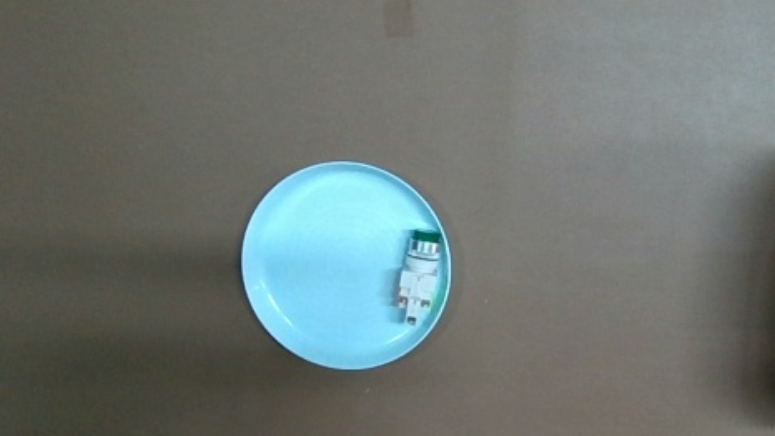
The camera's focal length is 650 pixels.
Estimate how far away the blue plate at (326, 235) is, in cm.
57.8
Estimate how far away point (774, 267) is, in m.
0.566
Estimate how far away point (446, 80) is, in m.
0.546
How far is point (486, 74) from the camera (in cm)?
54.3
